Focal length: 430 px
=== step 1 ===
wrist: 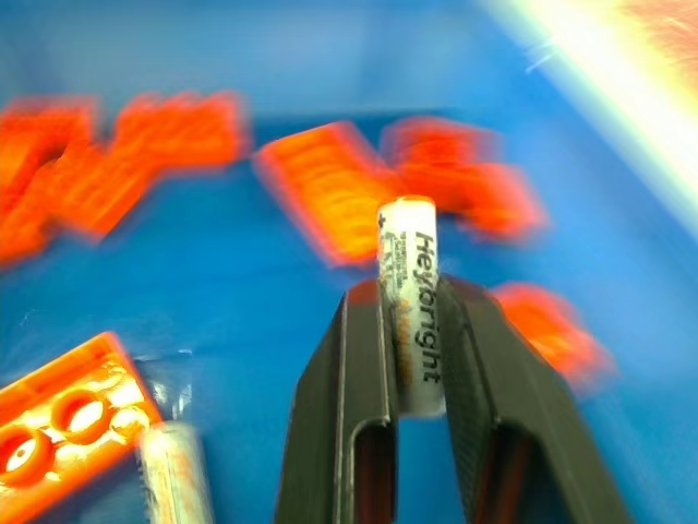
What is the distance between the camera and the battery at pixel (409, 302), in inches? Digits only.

3.5

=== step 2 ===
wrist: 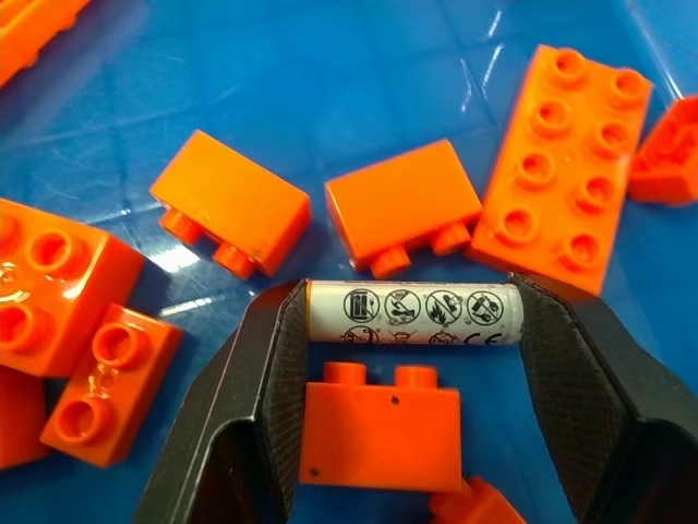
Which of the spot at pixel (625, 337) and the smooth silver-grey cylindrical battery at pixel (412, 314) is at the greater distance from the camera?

smooth silver-grey cylindrical battery at pixel (412, 314)

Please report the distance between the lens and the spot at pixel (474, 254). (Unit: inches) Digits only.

4.2

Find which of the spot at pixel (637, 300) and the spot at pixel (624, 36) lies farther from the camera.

spot at pixel (624, 36)

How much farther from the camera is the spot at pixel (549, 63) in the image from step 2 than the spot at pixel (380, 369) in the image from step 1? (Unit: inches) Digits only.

1.9

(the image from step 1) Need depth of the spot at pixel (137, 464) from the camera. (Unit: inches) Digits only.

4.4

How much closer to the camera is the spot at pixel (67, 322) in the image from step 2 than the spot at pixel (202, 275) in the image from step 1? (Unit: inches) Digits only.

2.5

